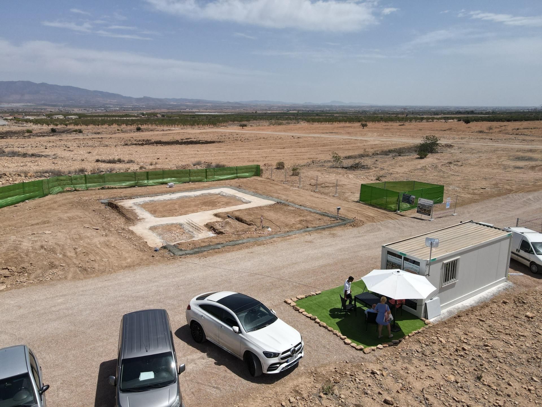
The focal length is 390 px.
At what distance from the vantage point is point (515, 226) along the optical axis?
21.2 metres

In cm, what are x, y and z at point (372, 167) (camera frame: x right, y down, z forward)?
(1160, -412, 4472)

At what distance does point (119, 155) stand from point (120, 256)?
3789 centimetres

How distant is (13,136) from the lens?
77.0 meters

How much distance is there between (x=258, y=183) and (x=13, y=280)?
21.8 metres

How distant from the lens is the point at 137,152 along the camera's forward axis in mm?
55844

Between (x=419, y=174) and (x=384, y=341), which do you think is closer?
(x=384, y=341)

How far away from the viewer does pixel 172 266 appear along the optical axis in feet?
55.5

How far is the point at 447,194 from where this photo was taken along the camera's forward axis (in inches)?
1240

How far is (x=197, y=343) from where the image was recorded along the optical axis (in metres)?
11.2

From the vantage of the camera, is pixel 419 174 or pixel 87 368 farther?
pixel 419 174

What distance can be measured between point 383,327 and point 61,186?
87.4 ft

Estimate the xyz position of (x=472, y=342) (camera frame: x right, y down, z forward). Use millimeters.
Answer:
(5835, 4022, 11289)

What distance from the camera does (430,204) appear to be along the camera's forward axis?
80.1 feet

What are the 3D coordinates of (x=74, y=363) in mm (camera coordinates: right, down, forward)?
(-5129, 4157, 10180)

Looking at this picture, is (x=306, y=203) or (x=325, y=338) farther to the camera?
(x=306, y=203)

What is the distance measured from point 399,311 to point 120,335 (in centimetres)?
890

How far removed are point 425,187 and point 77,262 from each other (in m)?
24.1

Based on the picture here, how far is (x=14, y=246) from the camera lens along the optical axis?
18.0m

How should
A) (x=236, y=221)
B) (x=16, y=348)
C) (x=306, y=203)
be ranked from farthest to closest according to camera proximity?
(x=306, y=203) > (x=236, y=221) > (x=16, y=348)

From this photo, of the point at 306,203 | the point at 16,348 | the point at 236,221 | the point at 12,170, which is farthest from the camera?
the point at 12,170

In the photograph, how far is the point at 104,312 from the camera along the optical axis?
42.1ft

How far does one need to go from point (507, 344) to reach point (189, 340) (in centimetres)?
921
